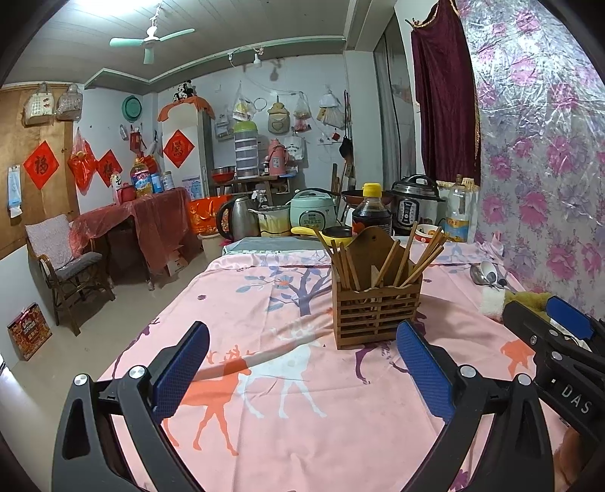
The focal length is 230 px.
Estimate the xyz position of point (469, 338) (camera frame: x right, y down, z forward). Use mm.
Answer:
(317, 153, 342)

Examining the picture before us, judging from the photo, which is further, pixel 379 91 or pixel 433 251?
pixel 379 91

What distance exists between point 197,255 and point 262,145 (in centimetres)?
139.1

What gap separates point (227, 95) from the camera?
2153 mm

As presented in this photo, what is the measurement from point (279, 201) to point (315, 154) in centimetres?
67.4

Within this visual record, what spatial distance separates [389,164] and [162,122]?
259.9 cm

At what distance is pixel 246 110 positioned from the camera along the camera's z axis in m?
2.21

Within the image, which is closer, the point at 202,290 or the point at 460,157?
the point at 202,290

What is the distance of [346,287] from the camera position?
348mm

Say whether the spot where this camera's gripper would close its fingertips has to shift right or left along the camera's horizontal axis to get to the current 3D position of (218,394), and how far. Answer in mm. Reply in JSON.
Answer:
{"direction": "left", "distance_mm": 130}

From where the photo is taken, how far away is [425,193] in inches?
37.49

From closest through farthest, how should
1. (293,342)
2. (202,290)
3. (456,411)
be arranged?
(456,411) → (293,342) → (202,290)

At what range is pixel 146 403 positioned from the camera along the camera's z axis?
0.177 ft

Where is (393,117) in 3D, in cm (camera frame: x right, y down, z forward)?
(93.7, -146.4, 198.1)

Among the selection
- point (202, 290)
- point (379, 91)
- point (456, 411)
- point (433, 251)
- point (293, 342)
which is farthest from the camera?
point (379, 91)

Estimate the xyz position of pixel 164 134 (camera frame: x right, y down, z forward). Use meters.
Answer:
(-1.586, -1.409, 2.030)

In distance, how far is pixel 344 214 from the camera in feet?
3.54

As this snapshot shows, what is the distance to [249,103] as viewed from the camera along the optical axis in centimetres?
219.0

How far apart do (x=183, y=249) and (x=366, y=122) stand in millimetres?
2245

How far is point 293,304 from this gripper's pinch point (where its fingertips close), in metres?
0.40

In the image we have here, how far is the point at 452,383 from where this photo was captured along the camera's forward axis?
6.2 centimetres

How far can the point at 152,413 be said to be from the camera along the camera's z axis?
5.3cm

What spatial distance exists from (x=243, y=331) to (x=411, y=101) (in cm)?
268.4

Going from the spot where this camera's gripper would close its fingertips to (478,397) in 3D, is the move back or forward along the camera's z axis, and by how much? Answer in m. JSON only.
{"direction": "back", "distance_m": 0.080}

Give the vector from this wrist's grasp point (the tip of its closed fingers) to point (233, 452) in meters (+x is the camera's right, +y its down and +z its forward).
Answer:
(-0.087, 0.209, 0.074)

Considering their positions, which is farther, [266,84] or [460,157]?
[266,84]

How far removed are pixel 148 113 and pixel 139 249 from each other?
6.986 ft
